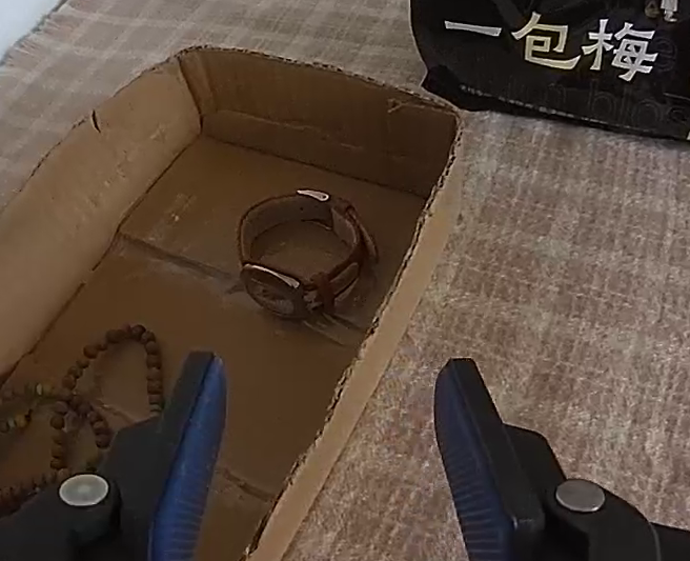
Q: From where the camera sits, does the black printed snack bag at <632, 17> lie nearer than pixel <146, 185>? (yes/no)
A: yes
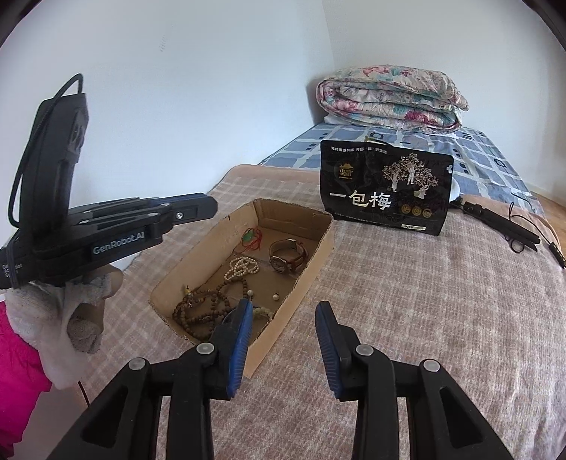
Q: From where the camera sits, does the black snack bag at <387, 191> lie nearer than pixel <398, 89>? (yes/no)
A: yes
